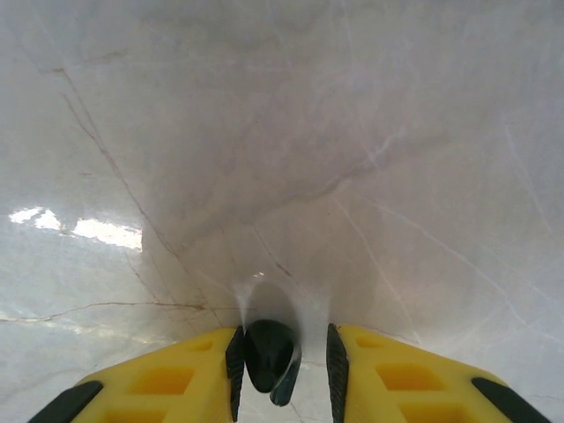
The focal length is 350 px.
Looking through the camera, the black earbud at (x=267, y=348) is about 3.3 inches away.
